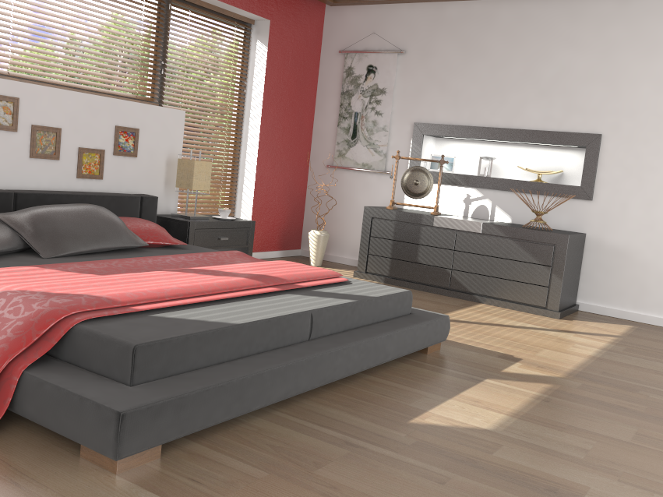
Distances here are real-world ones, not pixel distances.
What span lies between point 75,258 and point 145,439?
178 centimetres

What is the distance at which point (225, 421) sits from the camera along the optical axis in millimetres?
2245

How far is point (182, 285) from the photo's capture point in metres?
2.80

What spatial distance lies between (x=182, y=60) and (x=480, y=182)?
8.59ft

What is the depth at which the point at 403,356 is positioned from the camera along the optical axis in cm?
347

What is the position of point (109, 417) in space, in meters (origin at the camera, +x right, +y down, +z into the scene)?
(-0.60, 0.46, 1.88)

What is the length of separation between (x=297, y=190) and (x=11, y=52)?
2.94 meters

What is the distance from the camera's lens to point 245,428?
2328 millimetres

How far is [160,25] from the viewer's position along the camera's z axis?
521 centimetres

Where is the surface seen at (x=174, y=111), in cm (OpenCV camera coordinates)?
(-116, -101, 508)

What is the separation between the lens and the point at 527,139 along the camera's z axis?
5.55 metres

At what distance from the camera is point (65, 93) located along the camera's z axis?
14.2 feet

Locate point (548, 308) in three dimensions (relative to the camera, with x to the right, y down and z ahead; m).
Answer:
(1.56, 0.44, 4.98)

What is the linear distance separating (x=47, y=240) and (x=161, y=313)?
1269 millimetres

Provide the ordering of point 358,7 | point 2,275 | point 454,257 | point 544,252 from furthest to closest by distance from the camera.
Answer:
point 358,7
point 454,257
point 544,252
point 2,275

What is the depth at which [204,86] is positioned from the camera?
576 centimetres

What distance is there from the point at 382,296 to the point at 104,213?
65.0 inches

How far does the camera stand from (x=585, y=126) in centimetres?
532

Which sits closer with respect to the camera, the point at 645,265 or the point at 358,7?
the point at 645,265

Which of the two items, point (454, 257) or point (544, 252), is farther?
point (454, 257)

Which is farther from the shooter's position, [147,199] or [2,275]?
[147,199]

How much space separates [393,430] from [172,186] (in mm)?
3266

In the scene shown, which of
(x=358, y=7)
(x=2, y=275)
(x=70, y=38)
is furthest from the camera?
(x=358, y=7)
